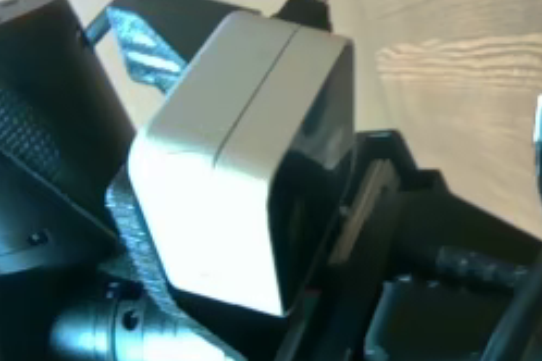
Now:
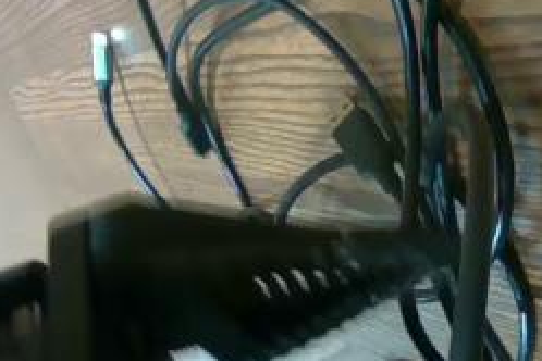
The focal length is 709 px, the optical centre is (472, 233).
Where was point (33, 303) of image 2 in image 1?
moved
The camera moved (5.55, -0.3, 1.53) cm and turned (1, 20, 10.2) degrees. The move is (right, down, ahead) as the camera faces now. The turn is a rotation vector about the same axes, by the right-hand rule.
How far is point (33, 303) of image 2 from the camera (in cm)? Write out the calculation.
Same point in image 1: it moved, so can't triangulate
Estimated depth ≈ 14.5 cm
